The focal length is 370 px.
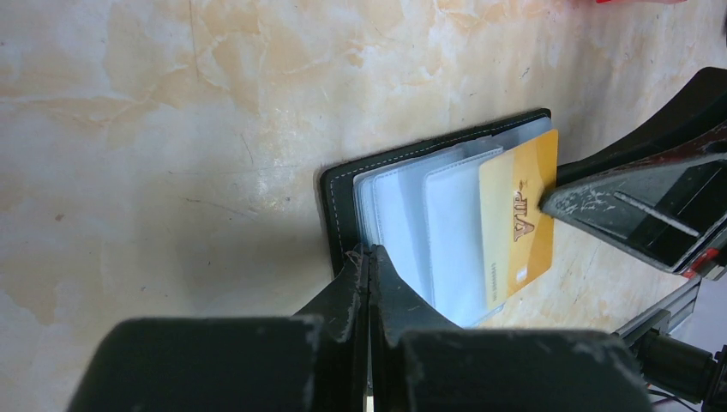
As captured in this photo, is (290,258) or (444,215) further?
(444,215)

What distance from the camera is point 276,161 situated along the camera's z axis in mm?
125

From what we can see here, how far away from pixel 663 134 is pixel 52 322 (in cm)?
26.7

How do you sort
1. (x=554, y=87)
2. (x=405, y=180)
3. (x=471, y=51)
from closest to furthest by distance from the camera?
(x=405, y=180), (x=471, y=51), (x=554, y=87)

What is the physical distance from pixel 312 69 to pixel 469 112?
0.285 feet

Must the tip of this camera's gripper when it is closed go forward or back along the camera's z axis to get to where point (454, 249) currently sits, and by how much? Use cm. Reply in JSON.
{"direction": "forward", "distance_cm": 2.1}

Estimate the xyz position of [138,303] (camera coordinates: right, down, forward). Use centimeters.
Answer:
(-6.7, 2.8, 10.7)

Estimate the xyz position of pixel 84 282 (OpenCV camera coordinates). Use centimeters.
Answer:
(-7.6, 2.1, 9.8)

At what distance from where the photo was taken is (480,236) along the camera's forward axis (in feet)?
0.58

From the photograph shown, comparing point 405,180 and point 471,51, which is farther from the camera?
point 471,51

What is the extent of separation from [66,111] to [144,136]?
0.056 ft

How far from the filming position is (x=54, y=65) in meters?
0.09

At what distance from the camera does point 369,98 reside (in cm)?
14.2

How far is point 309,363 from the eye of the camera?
0.109 ft

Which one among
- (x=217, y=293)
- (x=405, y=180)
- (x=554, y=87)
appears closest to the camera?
(x=217, y=293)

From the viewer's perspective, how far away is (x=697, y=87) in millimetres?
200

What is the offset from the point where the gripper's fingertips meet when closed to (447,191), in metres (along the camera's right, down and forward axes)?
(0.035, -0.026, 0.014)

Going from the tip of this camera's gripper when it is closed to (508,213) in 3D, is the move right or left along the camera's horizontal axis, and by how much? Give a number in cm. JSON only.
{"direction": "right", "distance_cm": 6.7}

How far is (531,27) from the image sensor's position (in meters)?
0.20

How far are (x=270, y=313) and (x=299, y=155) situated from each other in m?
0.06

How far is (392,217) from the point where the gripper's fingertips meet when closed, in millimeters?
17

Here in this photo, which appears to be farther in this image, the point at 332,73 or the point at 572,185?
the point at 572,185

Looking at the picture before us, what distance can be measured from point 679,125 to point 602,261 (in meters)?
0.18

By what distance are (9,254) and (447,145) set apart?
152 mm

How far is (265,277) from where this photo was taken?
0.13 metres

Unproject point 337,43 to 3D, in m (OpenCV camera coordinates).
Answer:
(-0.011, -0.057, 0.129)

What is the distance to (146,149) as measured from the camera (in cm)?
10.1
